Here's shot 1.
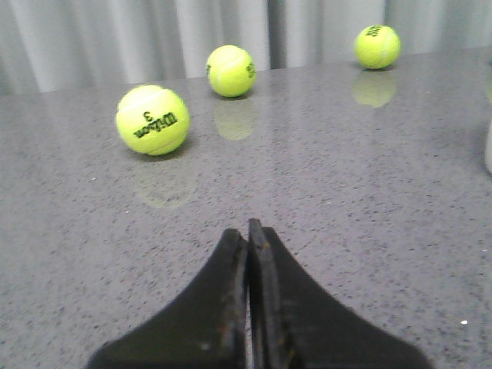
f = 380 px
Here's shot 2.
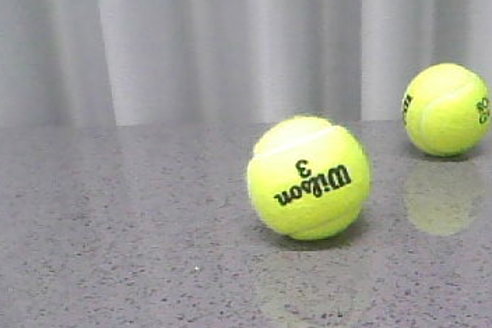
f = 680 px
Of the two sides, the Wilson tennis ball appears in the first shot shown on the right.
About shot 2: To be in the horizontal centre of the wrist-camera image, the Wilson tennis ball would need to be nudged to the left.
